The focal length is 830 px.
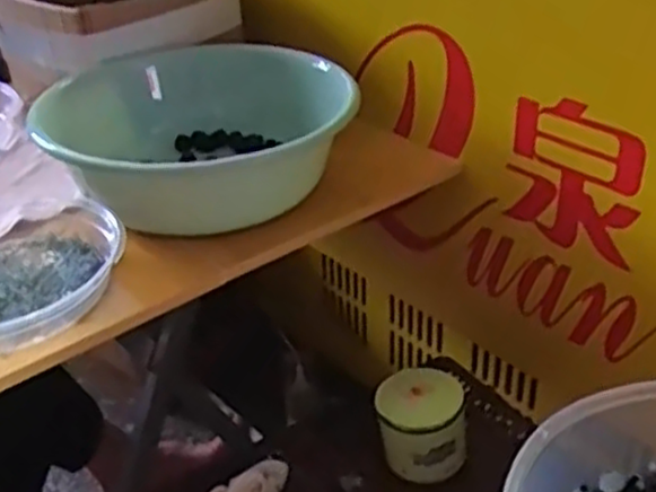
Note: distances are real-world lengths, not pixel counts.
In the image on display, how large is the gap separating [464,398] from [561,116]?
0.292 m

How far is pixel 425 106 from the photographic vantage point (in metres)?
0.988

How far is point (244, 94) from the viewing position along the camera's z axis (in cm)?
110.9

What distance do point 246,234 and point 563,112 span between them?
1.133 feet

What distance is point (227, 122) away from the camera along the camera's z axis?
1.081 meters

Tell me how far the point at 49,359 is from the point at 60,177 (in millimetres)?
481

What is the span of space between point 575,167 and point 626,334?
18.1cm

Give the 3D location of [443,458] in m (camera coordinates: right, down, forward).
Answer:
(0.115, 0.212, 0.837)

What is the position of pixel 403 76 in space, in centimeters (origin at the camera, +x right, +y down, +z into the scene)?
(9.0, -20.4, 100.2)

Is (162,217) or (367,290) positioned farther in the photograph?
(367,290)

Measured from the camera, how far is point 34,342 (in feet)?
2.392

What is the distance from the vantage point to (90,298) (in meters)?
0.749

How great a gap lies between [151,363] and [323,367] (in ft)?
1.893

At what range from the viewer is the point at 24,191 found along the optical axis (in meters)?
1.112

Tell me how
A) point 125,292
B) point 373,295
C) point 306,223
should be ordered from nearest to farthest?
point 125,292 < point 306,223 < point 373,295

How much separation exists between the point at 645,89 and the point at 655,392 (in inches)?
12.28

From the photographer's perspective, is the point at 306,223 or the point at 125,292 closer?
the point at 125,292

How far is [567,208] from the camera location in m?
0.854

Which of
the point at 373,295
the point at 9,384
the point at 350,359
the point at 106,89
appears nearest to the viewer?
the point at 9,384

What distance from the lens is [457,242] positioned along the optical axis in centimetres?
104.1

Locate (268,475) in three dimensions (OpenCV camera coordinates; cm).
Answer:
(-6.2, 23.8, 86.2)

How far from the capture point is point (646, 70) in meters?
0.710

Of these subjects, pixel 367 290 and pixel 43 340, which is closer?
pixel 43 340
